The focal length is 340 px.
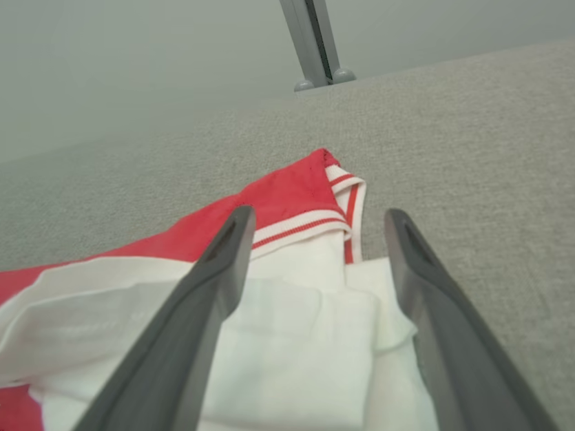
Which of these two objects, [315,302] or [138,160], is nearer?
[315,302]

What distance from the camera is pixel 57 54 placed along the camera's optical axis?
0.626 meters

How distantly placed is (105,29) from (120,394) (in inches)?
26.68

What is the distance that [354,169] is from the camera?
0.186 metres

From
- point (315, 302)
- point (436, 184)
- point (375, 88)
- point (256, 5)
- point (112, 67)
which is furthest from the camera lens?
point (112, 67)

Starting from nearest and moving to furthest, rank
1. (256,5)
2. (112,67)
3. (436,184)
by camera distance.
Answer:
(436,184) → (256,5) → (112,67)

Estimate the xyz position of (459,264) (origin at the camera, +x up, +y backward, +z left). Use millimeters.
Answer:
(-20, -128, -68)

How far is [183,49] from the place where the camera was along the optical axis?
1.890 feet

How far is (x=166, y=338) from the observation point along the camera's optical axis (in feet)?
0.225

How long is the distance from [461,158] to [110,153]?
0.301 m

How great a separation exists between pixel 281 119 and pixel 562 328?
0.220 m

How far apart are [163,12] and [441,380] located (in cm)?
63.3

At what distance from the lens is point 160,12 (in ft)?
1.763

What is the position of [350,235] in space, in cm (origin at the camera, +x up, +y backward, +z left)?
(-0.9, -15.3, -2.9)

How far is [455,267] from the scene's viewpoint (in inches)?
5.02

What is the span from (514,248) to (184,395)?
125 millimetres

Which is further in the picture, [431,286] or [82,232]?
[82,232]

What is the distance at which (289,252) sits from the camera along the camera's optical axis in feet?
0.503

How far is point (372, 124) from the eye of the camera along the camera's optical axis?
217 mm

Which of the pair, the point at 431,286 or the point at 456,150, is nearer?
the point at 431,286

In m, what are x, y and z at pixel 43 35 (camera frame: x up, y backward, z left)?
(0.316, -0.604, 0.427)

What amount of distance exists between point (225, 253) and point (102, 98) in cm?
72.7

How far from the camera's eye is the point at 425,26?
48.4 centimetres
